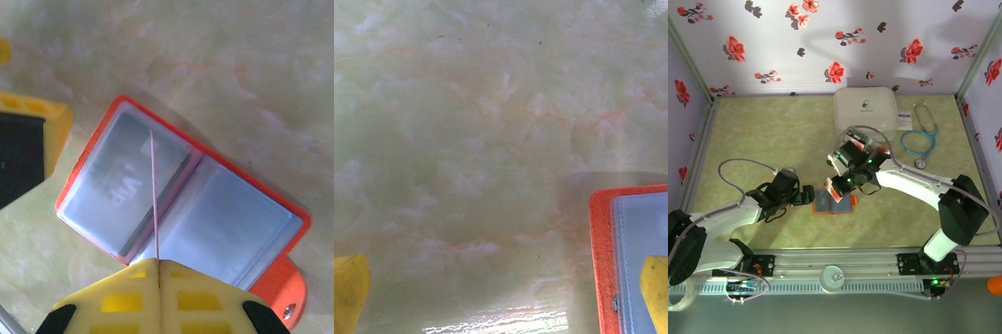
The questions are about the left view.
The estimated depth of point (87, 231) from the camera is 197 mm.
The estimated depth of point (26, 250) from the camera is 224 mm.
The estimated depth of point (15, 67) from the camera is 219 mm.
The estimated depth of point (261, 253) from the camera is 168 mm.
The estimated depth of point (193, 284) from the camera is 73 mm.
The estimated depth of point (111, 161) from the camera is 189 mm.
